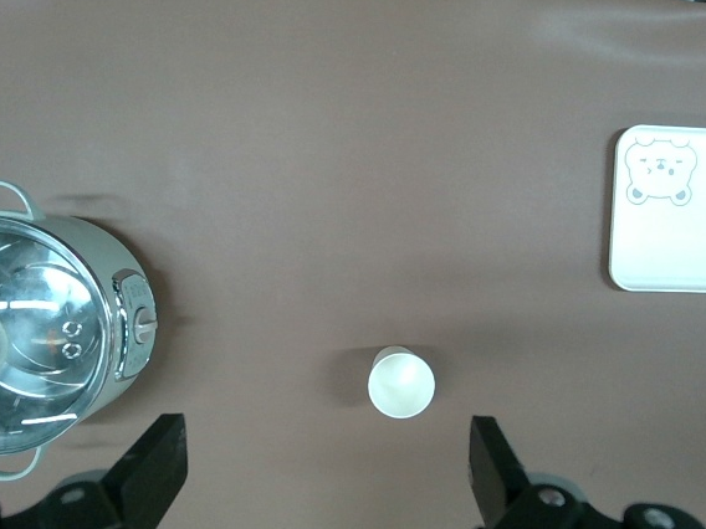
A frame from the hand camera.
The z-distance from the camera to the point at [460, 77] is 62.2 centimetres.
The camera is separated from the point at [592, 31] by 62.8 centimetres.
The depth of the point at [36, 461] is 51.2 centimetres.
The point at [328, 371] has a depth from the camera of 63.7 centimetres.
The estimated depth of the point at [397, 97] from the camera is 61.9 centimetres.
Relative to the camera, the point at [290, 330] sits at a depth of 63.1 centimetres.
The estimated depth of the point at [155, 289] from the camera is 61.9 centimetres.
